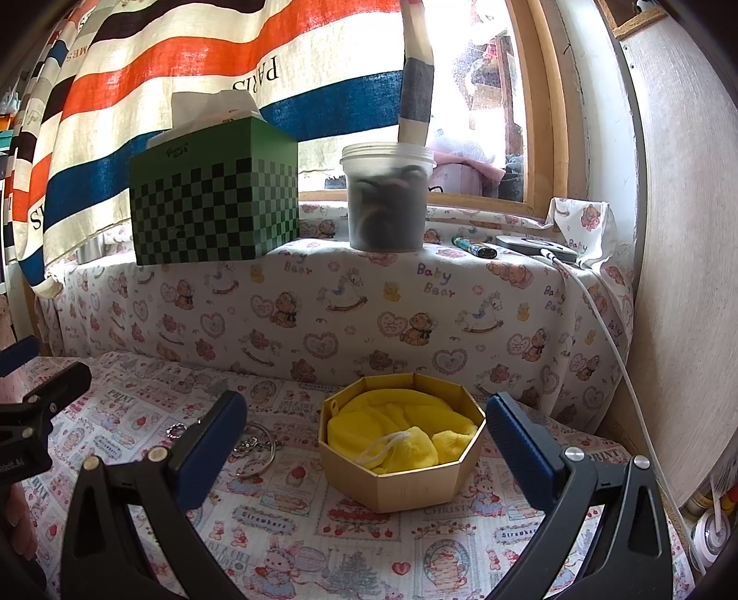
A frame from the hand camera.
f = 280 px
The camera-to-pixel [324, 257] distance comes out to 25.2 cm.
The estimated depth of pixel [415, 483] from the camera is 14.2 cm.
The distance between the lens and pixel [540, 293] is 23.9 cm.
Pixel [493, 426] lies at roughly 9.5 cm from the camera.
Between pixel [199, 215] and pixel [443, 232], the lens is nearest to pixel [199, 215].
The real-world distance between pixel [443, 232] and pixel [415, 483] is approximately 28.1 cm.
